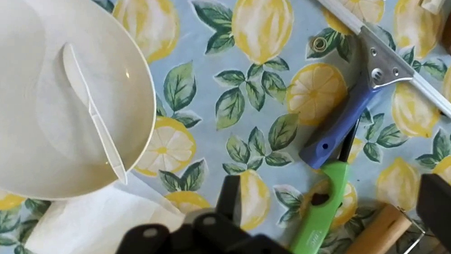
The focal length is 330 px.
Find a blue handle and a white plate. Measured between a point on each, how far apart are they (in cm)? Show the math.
Blue handle: at (332, 130), depth ~ 39.0 cm
White plate: at (41, 154), depth ~ 36.8 cm
Offset in the image plane ~ 32.8 cm
Depth offset = 39.0 - 36.8 = 2.2 cm
Distance = sqrt(offset in the image plane**2 + depth offset**2) = sqrt(32.8**2 + 2.2**2) = 32.9 cm
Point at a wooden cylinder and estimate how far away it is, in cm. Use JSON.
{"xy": [373, 243], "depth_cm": 44.5}
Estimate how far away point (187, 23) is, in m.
0.36
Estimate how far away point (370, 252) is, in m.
0.45
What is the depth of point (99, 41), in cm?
34.5
